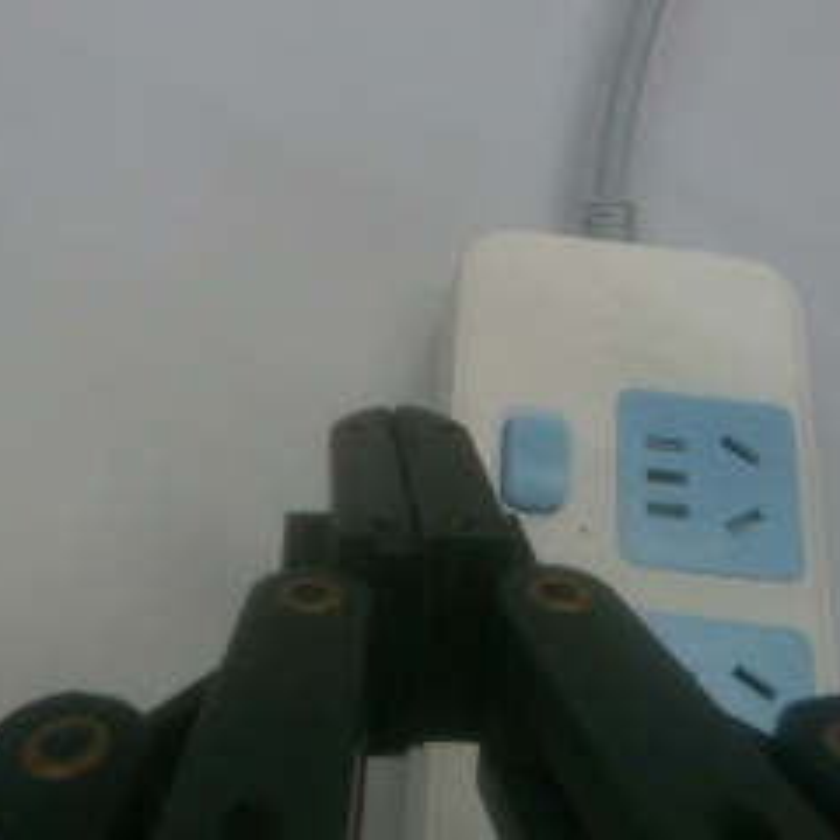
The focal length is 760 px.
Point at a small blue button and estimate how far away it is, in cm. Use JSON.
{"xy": [537, 460], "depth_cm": 14.2}
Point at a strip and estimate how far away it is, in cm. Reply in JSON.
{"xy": [635, 330], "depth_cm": 15.2}
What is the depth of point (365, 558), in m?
0.079
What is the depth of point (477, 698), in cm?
8.0
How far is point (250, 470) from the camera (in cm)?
17.0
